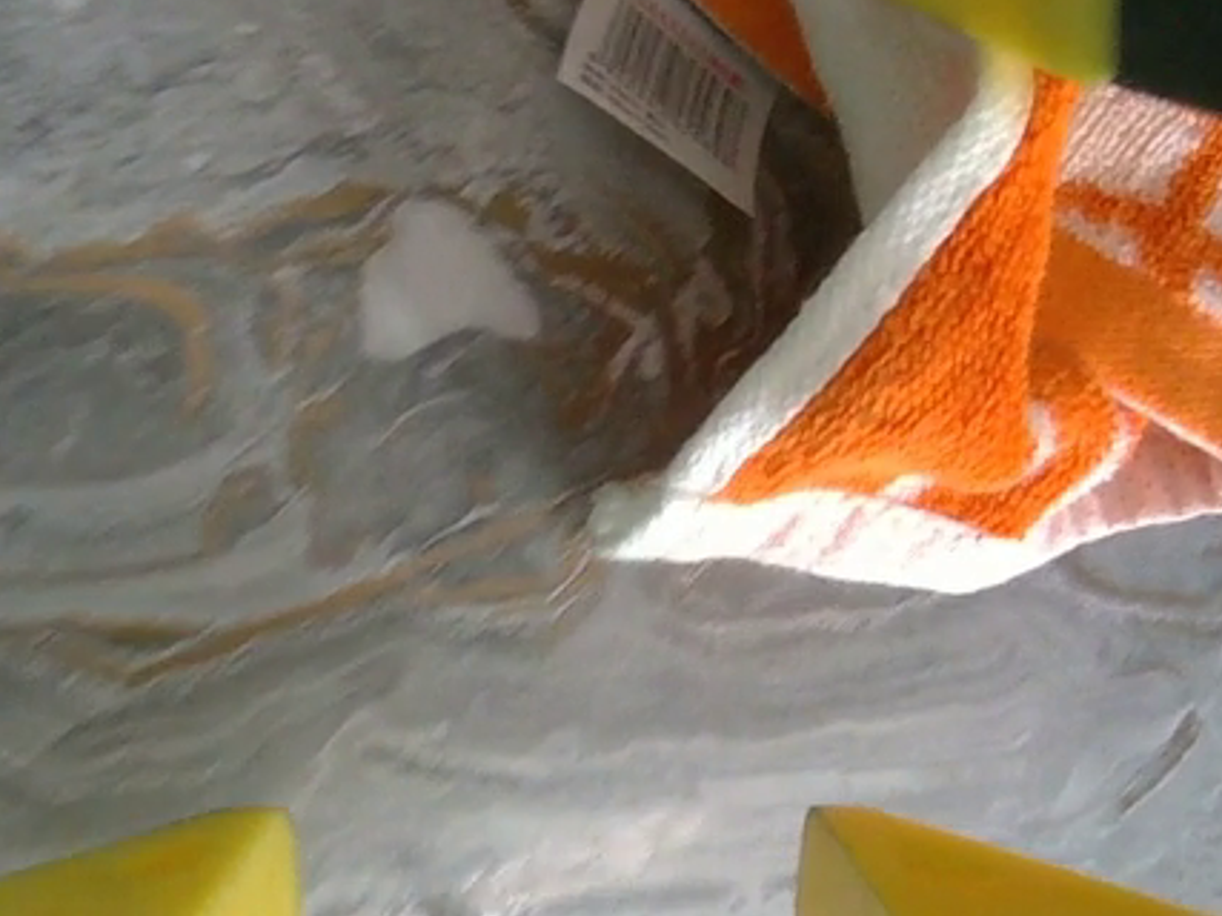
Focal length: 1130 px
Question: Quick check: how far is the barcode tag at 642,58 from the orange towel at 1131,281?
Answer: The vector from the barcode tag at 642,58 to the orange towel at 1131,281 has a length of 6.7 cm.

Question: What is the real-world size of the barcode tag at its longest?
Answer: In the real world, the longest dimension of the barcode tag is about 2.9 cm.

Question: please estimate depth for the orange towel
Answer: The distance from the camera to the orange towel is 13.9 cm.

